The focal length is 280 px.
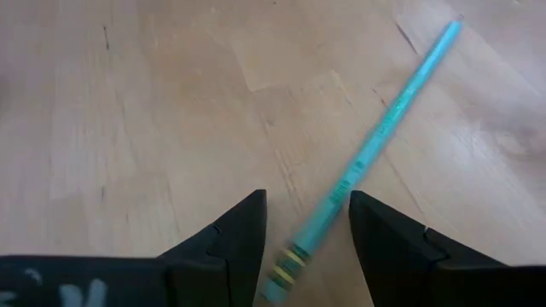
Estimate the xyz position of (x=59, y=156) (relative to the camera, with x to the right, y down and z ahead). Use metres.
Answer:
(-0.102, 0.000, 0.129)

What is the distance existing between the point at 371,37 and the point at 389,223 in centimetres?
13.8

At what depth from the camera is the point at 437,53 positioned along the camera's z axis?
6.35 inches

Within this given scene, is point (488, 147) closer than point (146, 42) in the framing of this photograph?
Yes

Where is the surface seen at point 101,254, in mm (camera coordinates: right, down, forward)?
(-69, 39, 109)

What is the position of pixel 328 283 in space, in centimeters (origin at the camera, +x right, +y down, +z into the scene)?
(2.0, 4.9, 10.5)

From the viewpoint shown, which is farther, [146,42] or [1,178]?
[146,42]

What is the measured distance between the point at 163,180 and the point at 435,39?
0.181 meters

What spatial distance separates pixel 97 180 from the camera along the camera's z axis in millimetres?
124

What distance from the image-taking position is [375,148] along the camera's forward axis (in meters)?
0.132

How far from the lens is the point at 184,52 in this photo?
16.4cm

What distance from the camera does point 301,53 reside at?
0.165m

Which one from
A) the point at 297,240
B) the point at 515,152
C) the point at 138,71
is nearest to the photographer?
the point at 297,240

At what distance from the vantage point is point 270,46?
16.7 cm

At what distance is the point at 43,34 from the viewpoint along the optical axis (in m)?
0.170

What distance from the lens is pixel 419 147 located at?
0.135m

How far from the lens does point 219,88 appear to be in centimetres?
15.1

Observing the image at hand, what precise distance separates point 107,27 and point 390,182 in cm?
19.1

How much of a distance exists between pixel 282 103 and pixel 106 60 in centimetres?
10.7

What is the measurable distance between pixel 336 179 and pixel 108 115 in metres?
0.119

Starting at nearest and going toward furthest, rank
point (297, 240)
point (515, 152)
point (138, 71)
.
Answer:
point (297, 240), point (515, 152), point (138, 71)

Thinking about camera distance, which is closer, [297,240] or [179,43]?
[297,240]

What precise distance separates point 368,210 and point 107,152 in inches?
4.70
